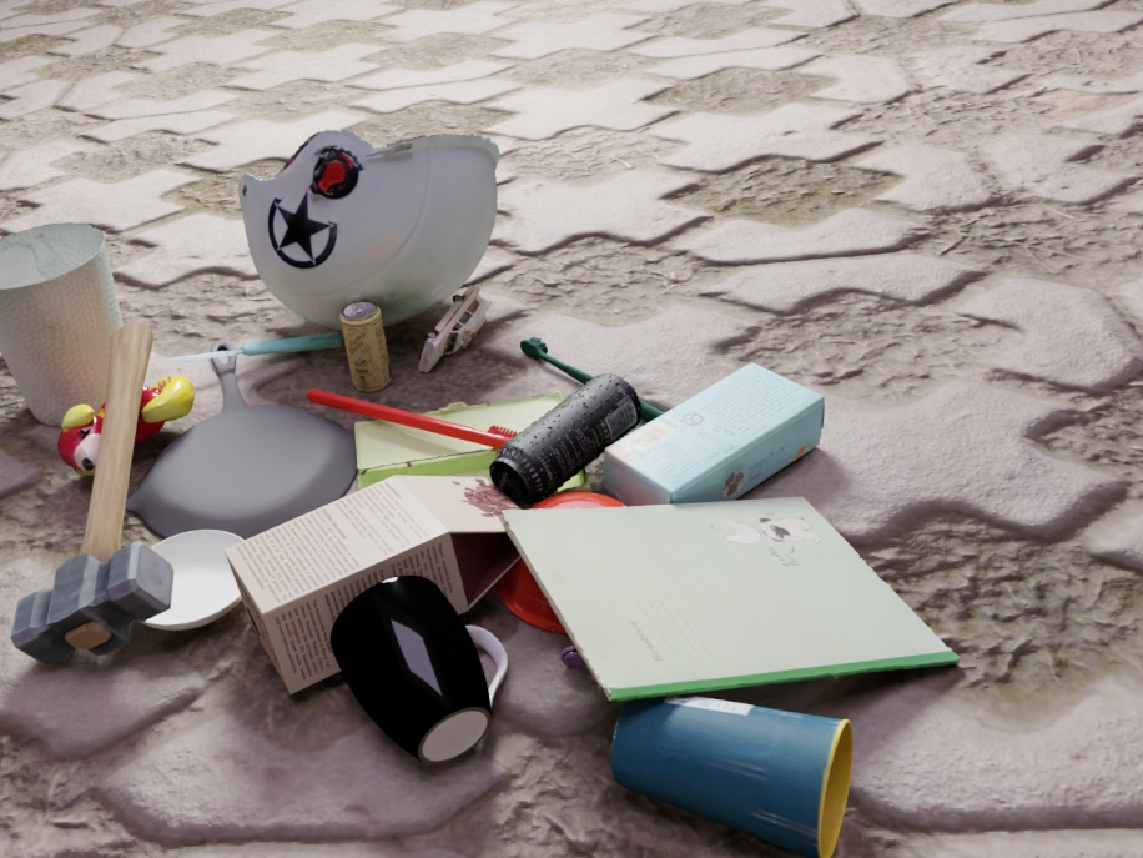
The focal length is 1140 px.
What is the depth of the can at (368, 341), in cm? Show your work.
Endpoints: (357, 301), (373, 393)
True size: about 8.7 cm
Apparent size = sqrt((373 - 357)^2 + (393 - 301)^2) = 93 px
Depth = focal length * true size / apparent size = 1140 * 8.7 / 93 = 106.6 cm
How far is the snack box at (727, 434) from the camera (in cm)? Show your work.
Endpoints: (621, 501), (814, 391)
True size: about 17.5 cm
Apparent size = sqrt((814 - 621)^2 + (501 - 391)^2) = 222 px
Depth = focal length * true size / apparent size = 1140 * 17.5 / 222 = 89.9 cm
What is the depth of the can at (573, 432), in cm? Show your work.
Endpoints: (498, 489), (633, 388)
True size: about 13.3 cm
Apparent size = sqrt((633 - 498)^2 + (489 - 388)^2) = 169 px
Depth = focal length * true size / apparent size = 1140 * 13.3 / 169 = 89.7 cm
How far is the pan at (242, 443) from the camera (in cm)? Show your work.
Endpoints: (235, 358), (139, 518)
True size: about 17.0 cm
Apparent size = sqrt((235 - 139)^2 + (518 - 358)^2) = 187 px
Depth = focal length * true size / apparent size = 1140 * 17.0 / 187 = 103.6 cm
